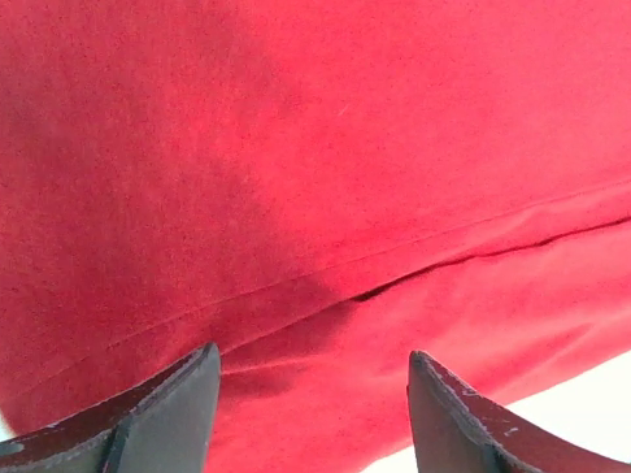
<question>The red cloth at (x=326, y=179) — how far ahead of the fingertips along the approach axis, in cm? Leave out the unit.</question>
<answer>5.8</answer>
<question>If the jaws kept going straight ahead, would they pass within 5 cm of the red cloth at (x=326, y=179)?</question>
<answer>Yep</answer>
